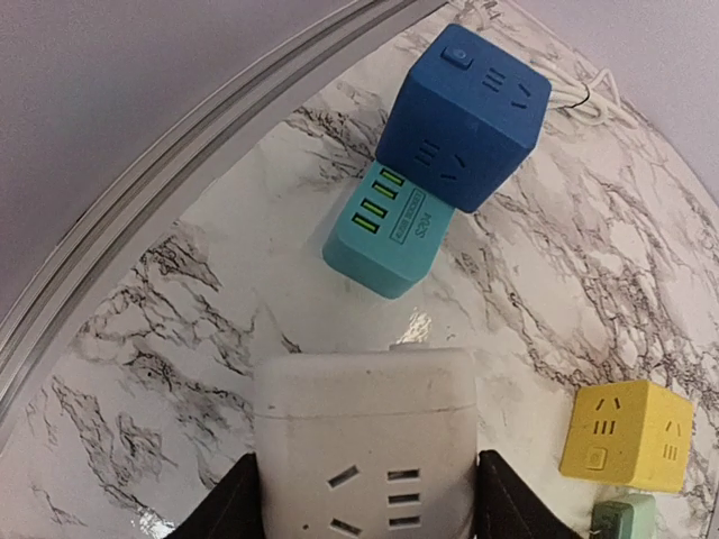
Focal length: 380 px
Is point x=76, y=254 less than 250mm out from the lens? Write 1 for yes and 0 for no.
1

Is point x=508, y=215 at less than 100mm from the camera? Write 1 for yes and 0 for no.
0

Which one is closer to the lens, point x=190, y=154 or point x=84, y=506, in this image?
From the camera's viewpoint, the closer of point x=190, y=154 and point x=84, y=506 is point x=84, y=506.

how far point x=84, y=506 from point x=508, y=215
The 3D distance between point x=84, y=506 and point x=508, y=215 comes to 299mm.

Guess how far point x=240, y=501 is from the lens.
By my estimate, point x=240, y=501 is 74mm from the camera.

